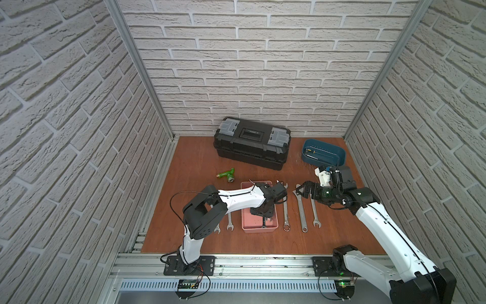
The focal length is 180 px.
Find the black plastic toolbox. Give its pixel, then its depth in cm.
(236, 140), 97.2 cm
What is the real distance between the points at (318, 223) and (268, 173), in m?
0.354
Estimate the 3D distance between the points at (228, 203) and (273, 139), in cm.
54.6
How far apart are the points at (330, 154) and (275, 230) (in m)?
0.593
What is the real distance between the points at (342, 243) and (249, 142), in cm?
64.2
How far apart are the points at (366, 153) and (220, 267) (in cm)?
98.1
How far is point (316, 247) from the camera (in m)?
0.806
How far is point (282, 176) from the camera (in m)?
1.040
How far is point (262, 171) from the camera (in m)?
1.058
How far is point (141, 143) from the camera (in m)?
0.925
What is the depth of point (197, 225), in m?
0.483
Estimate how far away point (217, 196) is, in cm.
51.8
